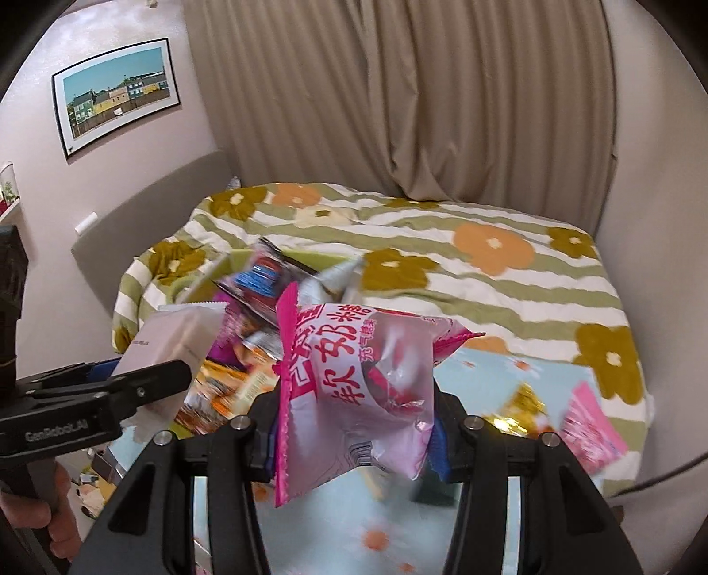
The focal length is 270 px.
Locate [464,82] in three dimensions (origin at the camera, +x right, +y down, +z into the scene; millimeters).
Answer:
(448, -897, 772)

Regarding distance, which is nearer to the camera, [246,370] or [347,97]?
[246,370]

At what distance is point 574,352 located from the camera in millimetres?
497

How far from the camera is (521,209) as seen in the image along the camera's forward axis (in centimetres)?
111.6

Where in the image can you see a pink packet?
[588, 429]

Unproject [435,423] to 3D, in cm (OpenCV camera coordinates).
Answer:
(2.7, 4.0, 8.1)

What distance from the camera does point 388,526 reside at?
21.5 cm

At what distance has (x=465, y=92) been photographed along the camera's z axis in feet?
2.625

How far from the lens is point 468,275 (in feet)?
2.450

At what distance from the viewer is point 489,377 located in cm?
33.6

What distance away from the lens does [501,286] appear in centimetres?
69.9

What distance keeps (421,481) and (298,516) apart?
146 mm

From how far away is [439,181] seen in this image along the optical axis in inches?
44.18

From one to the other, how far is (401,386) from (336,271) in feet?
0.746

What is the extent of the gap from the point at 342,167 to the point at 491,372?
1301mm

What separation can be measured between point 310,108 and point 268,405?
1442mm

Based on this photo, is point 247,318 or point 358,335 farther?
point 247,318

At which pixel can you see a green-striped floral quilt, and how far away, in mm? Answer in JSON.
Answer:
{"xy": [486, 274], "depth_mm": 742}

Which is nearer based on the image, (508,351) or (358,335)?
(358,335)
